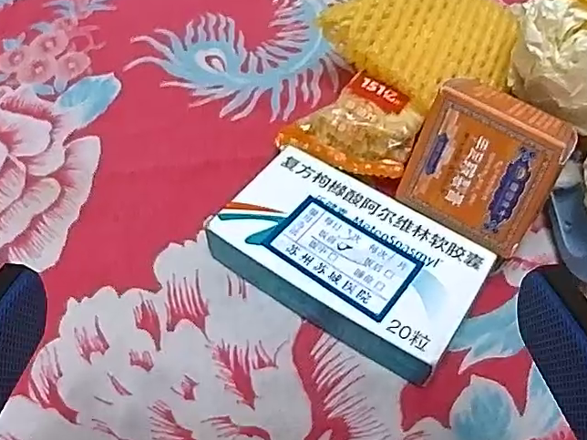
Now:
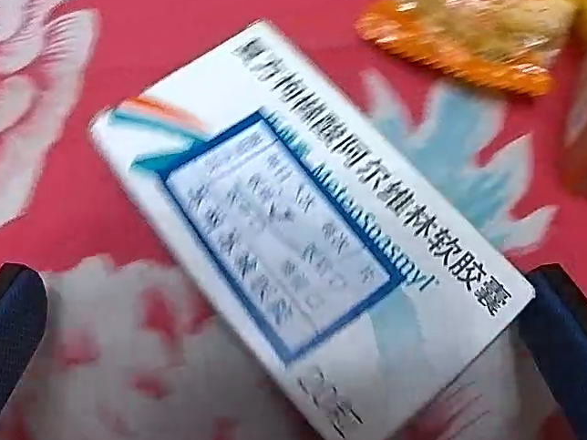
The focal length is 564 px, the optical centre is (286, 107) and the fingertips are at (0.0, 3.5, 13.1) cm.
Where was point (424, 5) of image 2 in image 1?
[316, 125]
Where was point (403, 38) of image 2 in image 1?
[304, 148]
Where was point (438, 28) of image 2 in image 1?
[327, 140]
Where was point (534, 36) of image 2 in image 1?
[392, 140]
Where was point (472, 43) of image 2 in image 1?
[350, 148]
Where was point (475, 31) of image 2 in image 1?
[351, 140]
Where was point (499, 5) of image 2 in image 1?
[366, 122]
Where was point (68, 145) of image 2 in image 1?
[85, 222]
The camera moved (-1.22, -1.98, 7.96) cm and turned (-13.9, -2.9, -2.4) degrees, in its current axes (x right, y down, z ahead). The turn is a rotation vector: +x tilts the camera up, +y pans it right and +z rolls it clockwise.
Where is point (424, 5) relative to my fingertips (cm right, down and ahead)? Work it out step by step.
In image 1: (316, 125)
Lens distortion: small
With the camera's turn undone = (316, 125) rotated by (13.9, 2.9, 2.4) degrees = (348, -12)
Disparity in x = 348 − 424 = -76 px
Pixels from centre = 348 − 286 = 62 px
Depth = (focal length × move right − pixels from centre × move ahead) / disparity = (564 × (-1.22) − 62 × 7.96) / (-76) = (-688.08 − 493.52) / (-76) = -1181.6 / (-76) = 15.5 cm
Right of the camera = (x − centre x) × depth / focal length = (424 − 286) × 15.5 / 564 = 3.8 cm
Down from the camera = (y − centre y) × depth / focal length = (5 − 107) × 15.5 / 564 = -2.8 cm
Offset = (right, down, depth) − fingertips = (3.8, -2.8, 15.5) − (0.0, 3.5, 13.1) = (3.8, -6.3, 2.4) cm
Between the fingers? no
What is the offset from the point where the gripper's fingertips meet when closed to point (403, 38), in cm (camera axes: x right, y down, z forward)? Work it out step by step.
In image 1: (304, 148)
Lens distortion: small
With the camera's turn undone = (304, 148) rotated by (13.9, 2.9, 2.4) degrees = (334, 11)
Disparity in x = 334 − 403 = -69 px
Pixels from centre = 334 − 286 = 48 px
Depth = (focal length × move right − pixels from centre × move ahead) / disparity = (564 × (-1.22) − 48 × 7.96) / (-69) = (-688.08 − 382.08) / (-69) = -1070.16 / (-69) = 15.5 cm
Right of the camera = (x − centre x) × depth / focal length = (403 − 286) × 15.5 / 564 = 3.2 cm
Down from the camera = (y − centre y) × depth / focal length = (38 − 107) × 15.5 / 564 = -1.9 cm
Offset = (right, down, depth) − fingertips = (3.2, -1.9, 15.5) − (0.0, 3.5, 13.1) = (3.2, -5.4, 2.4) cm
Between the fingers? no
